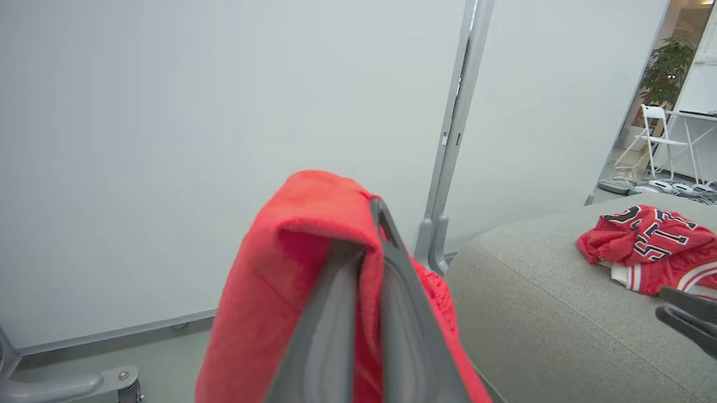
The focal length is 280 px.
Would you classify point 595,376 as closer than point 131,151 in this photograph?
Yes

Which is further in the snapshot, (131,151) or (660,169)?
(660,169)

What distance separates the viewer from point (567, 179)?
1.127 metres

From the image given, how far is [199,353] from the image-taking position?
1.959 ft

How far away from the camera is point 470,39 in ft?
2.199

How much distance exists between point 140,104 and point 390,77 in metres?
0.470

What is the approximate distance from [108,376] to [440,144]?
86.5 centimetres

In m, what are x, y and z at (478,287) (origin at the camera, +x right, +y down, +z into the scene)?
(0.222, 0.183, 0.513)

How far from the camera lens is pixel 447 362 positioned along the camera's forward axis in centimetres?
5.3

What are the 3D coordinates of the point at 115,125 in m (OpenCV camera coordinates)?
(-0.392, -0.104, 0.418)

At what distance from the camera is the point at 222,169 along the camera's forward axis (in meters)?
0.517

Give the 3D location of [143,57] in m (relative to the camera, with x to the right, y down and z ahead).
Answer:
(-0.333, -0.204, 0.401)

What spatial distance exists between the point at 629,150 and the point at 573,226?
3995 millimetres

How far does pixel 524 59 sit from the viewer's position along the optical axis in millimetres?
763

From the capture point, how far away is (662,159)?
9.670 ft

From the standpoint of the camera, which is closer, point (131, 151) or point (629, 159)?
point (131, 151)

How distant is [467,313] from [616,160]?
4008mm

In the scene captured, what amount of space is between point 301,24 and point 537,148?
2.866 feet

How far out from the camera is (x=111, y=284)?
50.2cm

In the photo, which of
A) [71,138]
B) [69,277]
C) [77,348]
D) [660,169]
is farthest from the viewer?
[660,169]

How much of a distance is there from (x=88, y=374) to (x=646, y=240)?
0.954m

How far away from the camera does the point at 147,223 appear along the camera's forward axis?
19.43 inches

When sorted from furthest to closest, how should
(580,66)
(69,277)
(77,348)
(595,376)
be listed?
(580,66), (77,348), (69,277), (595,376)
